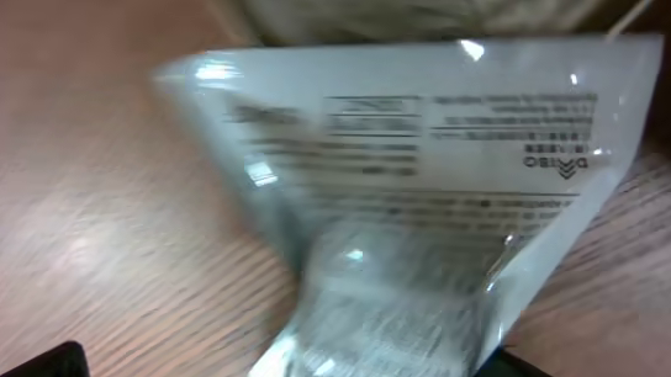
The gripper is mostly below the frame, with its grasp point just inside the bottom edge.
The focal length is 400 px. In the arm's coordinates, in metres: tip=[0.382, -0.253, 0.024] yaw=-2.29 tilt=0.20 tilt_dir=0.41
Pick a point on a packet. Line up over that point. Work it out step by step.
Packet: at (424, 160)
Spot straight below the gripper: (295, 302)
Offset right in the image ≈ 0.031 m
Offset up in the image ≈ 0.045 m
Image right, in the arm's axes = (cos(yaw), sin(yaw)) = (cos(-2.29), sin(-2.29)) = (-0.659, -0.752)
Image up, in the arm's axes = (-sin(yaw), cos(yaw)) = (0.752, -0.659)
Move = offset right × image right + offset up × image up = 0.031 × (-0.659, -0.752) + 0.045 × (0.752, -0.659) = (0.013, -0.053) m
Target = tip + move = (0.382, -0.253) + (0.013, -0.053) = (0.395, -0.306) m
Distance to move = √(0.013² + (-0.053)²) = 0.055 m
Lined up to begin with (within 0.02 m)? 0.055 ≥ 0.02, so no
